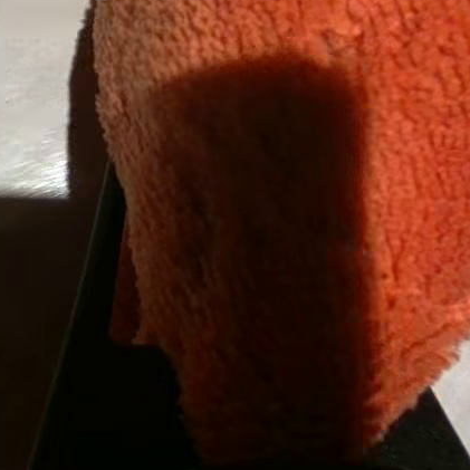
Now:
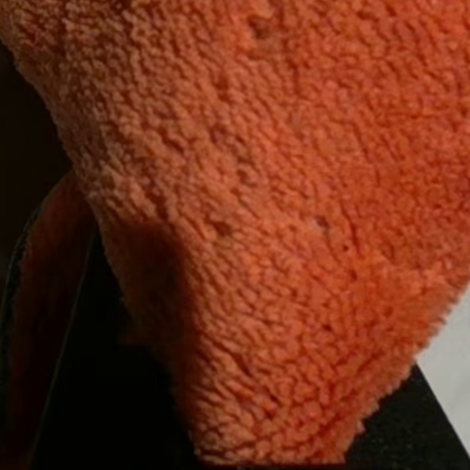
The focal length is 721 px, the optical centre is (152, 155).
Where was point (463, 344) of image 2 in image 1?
hidden
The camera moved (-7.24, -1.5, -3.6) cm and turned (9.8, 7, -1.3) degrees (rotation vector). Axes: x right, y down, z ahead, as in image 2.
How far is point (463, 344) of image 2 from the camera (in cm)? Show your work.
Match in image 1: hidden, so can't triangulate
Depth by eye ~ 16.4 cm
